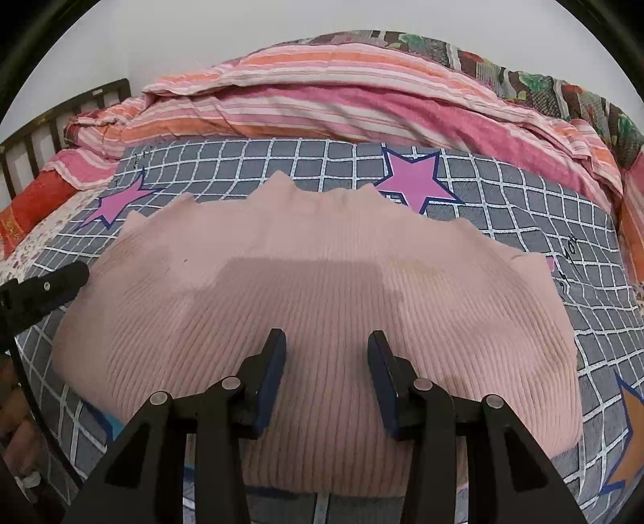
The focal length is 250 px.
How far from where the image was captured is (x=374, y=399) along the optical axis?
95 millimetres

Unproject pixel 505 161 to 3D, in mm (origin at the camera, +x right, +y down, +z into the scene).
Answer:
(271, -173, 275)

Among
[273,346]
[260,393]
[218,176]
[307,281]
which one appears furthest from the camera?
[218,176]

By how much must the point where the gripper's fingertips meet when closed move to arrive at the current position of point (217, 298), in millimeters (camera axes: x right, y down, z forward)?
(-65, -23, 5)

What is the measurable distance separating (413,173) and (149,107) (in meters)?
0.607

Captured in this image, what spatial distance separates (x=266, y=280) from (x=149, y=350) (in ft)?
0.268

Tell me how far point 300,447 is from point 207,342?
67 millimetres

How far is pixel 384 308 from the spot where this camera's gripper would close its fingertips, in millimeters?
36

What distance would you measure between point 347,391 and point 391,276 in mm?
82

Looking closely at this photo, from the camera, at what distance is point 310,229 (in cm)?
20.5

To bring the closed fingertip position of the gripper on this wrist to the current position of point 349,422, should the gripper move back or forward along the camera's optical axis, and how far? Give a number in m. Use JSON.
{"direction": "back", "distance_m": 0.042}

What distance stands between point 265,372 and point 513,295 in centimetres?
15.0

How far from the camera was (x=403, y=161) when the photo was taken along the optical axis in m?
0.300

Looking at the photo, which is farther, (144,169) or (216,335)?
(144,169)

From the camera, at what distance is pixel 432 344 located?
11.2cm

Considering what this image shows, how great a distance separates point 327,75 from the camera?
285 millimetres

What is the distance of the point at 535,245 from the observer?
0.717 ft

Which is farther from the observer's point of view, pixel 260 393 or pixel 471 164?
pixel 471 164

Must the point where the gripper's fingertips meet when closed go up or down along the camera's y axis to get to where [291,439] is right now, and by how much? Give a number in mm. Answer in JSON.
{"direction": "down", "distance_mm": 27}

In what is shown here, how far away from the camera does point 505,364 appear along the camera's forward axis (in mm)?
95

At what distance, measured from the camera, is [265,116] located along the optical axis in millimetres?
337

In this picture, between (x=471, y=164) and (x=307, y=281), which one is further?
(x=471, y=164)

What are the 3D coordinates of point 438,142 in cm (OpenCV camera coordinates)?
(16.4, -19.6, 30.2)

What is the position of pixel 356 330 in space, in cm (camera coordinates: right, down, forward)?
(1.5, 2.8, 12.3)

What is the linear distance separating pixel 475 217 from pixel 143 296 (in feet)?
1.099

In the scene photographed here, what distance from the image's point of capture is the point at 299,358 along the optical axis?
0.364ft

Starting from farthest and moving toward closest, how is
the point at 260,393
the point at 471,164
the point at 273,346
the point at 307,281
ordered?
the point at 471,164 → the point at 307,281 → the point at 273,346 → the point at 260,393
